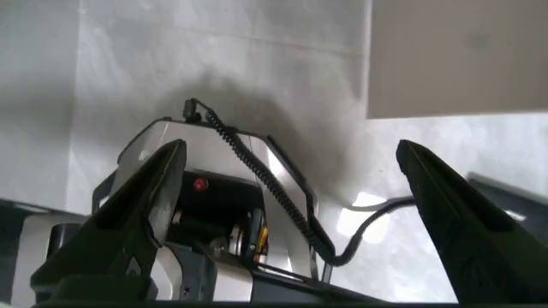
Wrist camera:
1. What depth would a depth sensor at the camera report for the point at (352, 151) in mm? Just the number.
730
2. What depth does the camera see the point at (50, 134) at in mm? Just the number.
863
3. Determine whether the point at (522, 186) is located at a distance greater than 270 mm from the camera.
Yes
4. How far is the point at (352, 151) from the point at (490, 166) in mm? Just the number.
318
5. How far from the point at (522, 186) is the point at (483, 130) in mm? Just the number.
160
